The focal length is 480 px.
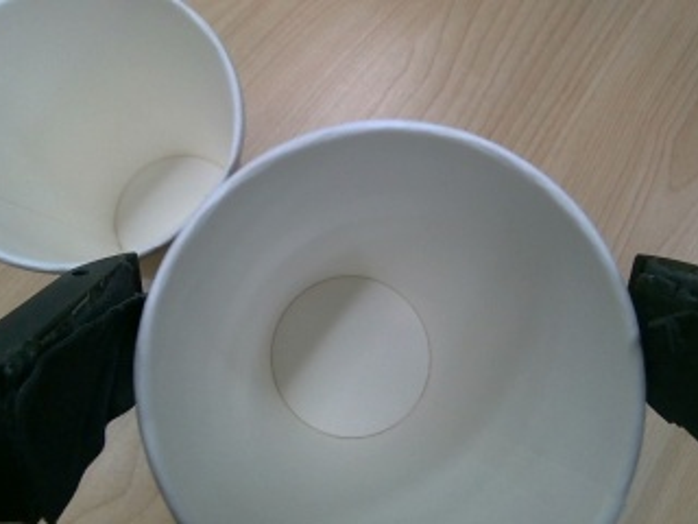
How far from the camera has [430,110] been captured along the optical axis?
21.0 centimetres

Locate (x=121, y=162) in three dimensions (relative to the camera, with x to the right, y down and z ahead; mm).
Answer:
(-89, -39, 181)

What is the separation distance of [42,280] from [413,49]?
0.187 metres

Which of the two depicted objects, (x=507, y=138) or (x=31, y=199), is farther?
(x=507, y=138)

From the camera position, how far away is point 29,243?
11.7 cm

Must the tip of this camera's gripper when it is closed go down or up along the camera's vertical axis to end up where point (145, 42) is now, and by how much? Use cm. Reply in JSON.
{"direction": "up", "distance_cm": 6.1}

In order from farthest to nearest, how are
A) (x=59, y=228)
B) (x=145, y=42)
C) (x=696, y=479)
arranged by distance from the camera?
1. (x=696, y=479)
2. (x=59, y=228)
3. (x=145, y=42)

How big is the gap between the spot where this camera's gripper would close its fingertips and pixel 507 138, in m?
0.129

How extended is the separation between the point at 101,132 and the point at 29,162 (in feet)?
0.101

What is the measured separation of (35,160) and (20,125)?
1.2 centimetres

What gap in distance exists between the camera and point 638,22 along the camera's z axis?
0.739 feet

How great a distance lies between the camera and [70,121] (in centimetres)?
14.3

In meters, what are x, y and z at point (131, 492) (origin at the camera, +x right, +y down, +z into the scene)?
(-0.081, 0.086, 0.172)

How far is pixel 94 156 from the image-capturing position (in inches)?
6.45

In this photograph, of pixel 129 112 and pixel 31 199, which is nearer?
pixel 31 199

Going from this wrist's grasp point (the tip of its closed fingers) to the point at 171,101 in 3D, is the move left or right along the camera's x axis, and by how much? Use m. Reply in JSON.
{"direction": "left", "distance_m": 0.065}

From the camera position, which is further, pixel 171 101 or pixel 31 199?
pixel 171 101

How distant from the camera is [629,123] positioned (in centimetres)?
21.5

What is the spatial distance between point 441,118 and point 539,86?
4.8 cm

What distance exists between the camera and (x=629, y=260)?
20.2 cm

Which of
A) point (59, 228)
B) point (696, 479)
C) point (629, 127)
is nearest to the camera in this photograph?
point (59, 228)

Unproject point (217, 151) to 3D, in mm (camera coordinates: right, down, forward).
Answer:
(-53, -44, 188)

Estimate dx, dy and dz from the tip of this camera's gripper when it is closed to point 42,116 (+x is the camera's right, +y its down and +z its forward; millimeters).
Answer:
(-94, -44, 20)

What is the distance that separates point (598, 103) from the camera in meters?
0.216

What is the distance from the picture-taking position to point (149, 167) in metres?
0.197

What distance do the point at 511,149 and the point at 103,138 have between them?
16.3 centimetres

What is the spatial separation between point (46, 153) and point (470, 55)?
17.6 centimetres
